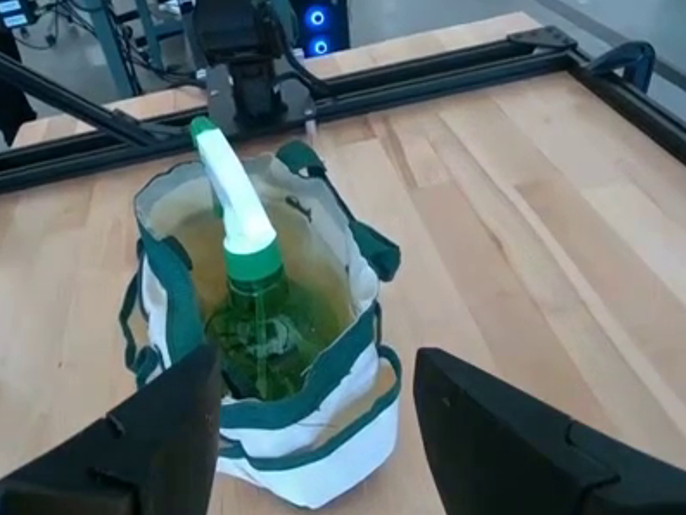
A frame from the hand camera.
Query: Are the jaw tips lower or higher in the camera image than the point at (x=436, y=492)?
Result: Higher
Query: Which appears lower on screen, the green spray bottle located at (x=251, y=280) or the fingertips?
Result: The fingertips
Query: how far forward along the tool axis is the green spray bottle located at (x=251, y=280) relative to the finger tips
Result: 18.5 centimeters
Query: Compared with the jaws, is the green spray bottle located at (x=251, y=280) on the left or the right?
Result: Left
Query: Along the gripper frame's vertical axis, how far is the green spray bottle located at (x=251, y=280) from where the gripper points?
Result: Down 5.3 centimeters
